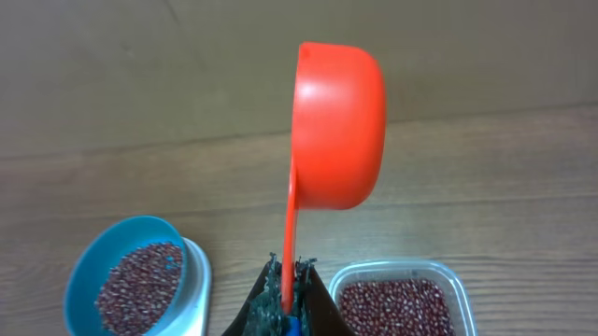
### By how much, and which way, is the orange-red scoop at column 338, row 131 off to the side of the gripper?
right by 0.013m

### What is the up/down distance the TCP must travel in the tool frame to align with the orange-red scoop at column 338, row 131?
up by 0.042m

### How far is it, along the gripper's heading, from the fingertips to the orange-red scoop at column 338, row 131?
around 0.017m

